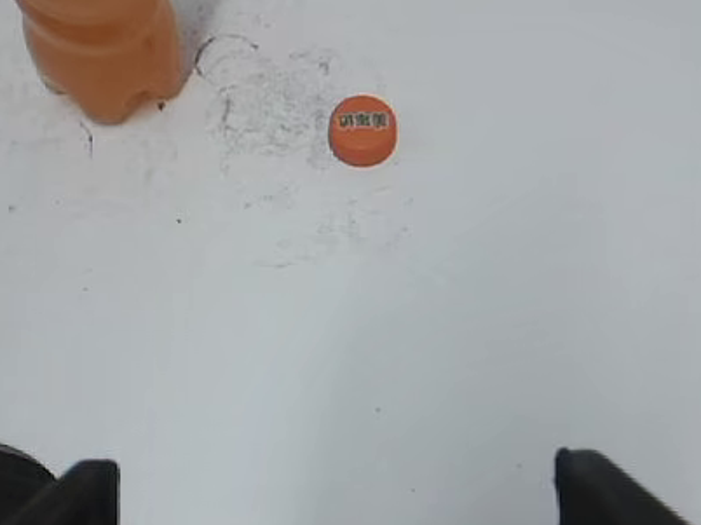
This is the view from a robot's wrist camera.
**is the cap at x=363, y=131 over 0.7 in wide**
Yes.

